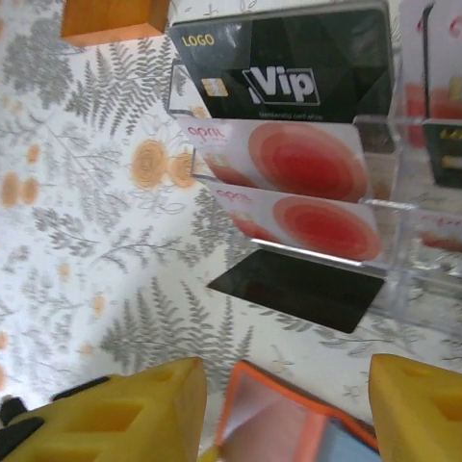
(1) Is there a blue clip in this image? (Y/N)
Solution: N
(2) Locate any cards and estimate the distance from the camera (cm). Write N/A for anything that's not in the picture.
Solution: column 295, row 159, 16 cm
